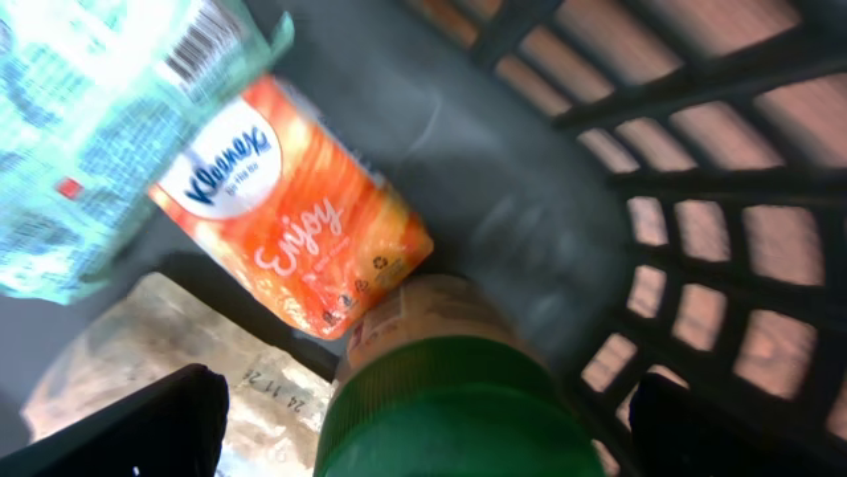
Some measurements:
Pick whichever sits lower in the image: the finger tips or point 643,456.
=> point 643,456
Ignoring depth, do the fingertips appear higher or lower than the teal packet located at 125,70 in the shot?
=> lower
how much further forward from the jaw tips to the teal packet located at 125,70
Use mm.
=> 66 millimeters
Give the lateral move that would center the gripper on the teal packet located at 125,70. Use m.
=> 0.090 meters left
